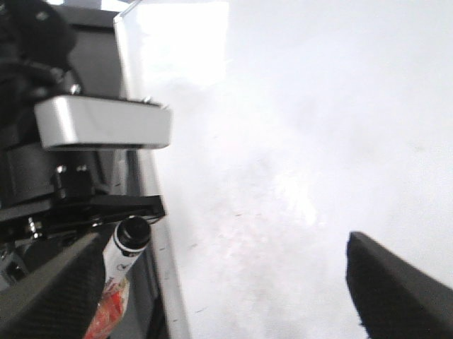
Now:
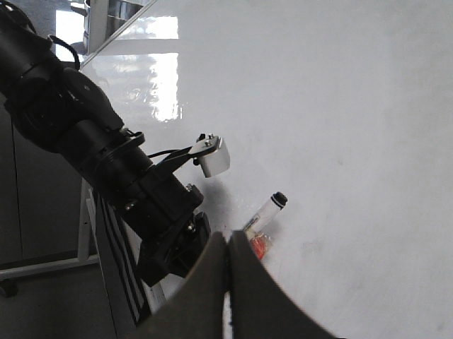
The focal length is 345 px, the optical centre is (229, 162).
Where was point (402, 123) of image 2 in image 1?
out of view
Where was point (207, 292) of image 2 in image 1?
on the gripper
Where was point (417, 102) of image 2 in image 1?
out of view
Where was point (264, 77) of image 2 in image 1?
[326, 34]
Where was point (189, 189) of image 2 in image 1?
moved
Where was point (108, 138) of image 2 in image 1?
moved
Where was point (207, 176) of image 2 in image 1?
moved
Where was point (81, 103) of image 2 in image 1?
moved
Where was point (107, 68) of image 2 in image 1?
[149, 18]
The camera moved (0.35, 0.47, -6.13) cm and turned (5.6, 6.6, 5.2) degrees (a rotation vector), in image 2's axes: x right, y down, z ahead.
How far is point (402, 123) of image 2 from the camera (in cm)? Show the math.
In image 1: out of view, so can't triangulate
Depth by eye ≈ 34.5 cm
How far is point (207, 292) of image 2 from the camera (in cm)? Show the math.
In image 1: it moves with the camera, so can't triangulate
Depth by eye ≈ 7.6 cm
